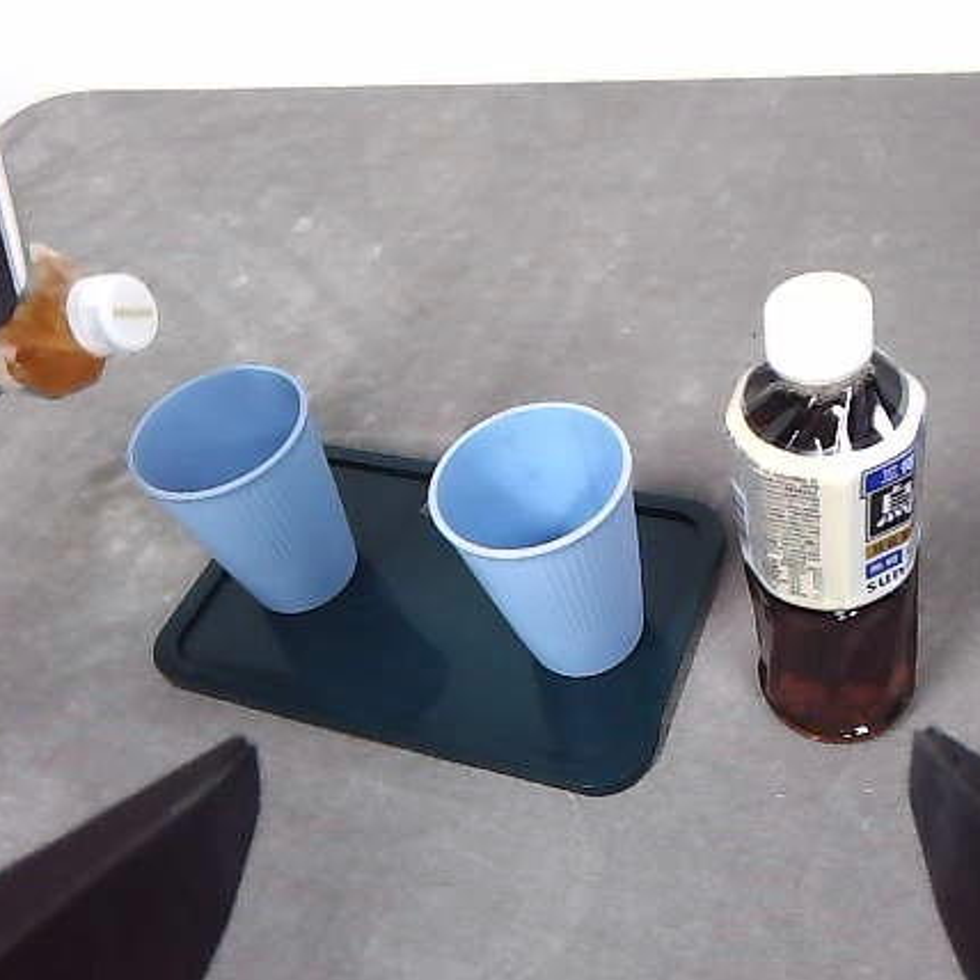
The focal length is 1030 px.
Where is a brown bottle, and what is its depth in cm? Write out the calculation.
Location: (825, 509)
Endpoints: (736, 508), (919, 508)
Apparent size = 919 - 736 = 183 px
Actual size ≈ 5.8 cm
Depth = focal length · actual size / apparent size = 1030 · 5.8 / 183 = 32.6 cm
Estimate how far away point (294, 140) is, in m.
0.853
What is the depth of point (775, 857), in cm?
40.5
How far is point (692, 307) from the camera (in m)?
0.624
